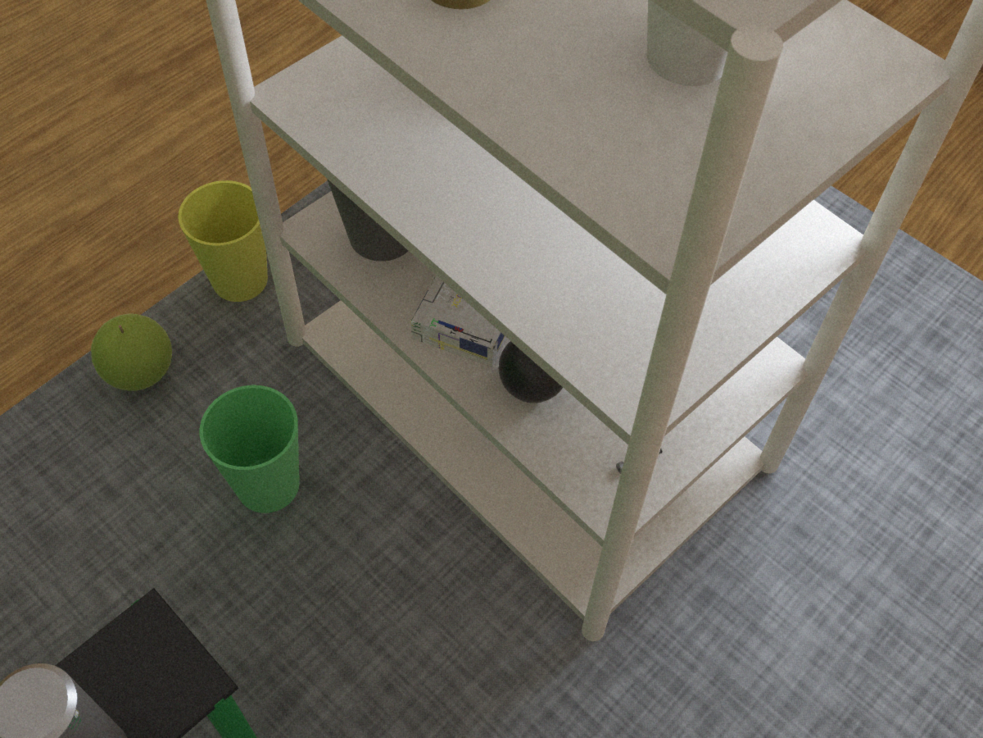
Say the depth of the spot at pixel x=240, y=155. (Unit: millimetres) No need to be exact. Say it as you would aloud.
two thousand ninety-two millimetres
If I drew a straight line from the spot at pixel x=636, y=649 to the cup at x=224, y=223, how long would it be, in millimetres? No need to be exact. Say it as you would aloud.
five hundred ninety-four millimetres
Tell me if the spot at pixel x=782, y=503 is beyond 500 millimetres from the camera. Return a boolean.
true
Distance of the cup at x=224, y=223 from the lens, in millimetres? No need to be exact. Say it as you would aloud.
one thousand one hundred fifty-five millimetres
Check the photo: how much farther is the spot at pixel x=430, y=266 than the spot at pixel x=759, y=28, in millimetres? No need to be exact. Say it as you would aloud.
three hundred fifty-three millimetres
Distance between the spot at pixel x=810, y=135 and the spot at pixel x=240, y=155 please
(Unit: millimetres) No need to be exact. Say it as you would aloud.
one thousand six hundred twenty-six millimetres
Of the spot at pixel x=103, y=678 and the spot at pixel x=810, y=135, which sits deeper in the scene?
the spot at pixel x=103, y=678
